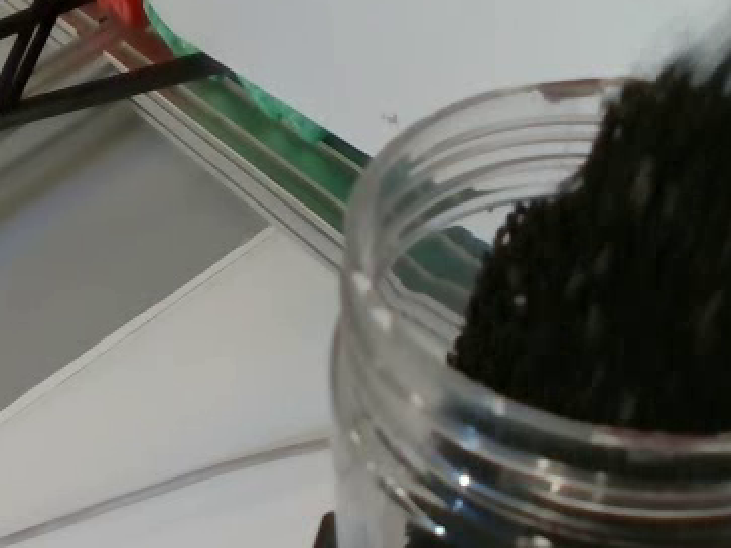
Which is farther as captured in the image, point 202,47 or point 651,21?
point 202,47

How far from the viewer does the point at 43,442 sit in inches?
33.03

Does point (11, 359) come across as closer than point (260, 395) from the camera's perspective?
No

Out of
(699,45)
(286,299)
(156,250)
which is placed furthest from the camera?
(156,250)

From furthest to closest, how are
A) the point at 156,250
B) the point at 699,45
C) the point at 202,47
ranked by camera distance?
the point at 156,250
the point at 202,47
the point at 699,45

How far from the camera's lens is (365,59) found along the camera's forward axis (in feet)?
1.813

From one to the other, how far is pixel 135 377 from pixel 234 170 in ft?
0.582

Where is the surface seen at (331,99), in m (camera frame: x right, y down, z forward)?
(-0.017, -0.088, 0.622)

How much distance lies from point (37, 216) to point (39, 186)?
3.9cm

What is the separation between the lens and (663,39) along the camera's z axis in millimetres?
364

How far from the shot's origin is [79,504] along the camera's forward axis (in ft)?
2.578

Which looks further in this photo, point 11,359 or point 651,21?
point 11,359

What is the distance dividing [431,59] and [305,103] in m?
0.170

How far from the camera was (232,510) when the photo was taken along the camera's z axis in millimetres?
747

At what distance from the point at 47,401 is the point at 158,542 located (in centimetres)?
17.5

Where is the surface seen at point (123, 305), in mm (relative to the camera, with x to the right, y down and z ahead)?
(-185, 24, 924)

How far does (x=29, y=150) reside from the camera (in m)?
1.077

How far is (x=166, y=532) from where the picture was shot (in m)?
0.749

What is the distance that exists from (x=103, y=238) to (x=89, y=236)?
0.051ft

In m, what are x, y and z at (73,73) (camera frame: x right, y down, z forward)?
(-0.259, -0.178, 1.087)

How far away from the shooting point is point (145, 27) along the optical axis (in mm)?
1071

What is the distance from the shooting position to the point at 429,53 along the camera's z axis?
0.496m

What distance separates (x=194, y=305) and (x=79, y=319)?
97mm
